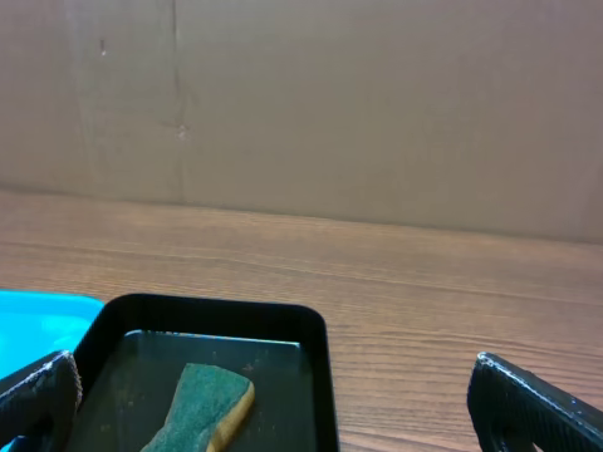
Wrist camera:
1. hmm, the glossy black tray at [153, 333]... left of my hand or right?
left
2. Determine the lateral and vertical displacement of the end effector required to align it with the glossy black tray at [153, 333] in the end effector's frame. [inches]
left: 4.2 inches; down: 6.7 inches
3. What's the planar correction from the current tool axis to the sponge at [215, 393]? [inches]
left: 1.6 inches; down: 6.0 inches
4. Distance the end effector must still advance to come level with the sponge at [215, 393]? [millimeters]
135 millimeters
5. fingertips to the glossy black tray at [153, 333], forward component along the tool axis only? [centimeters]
22.1 centimeters
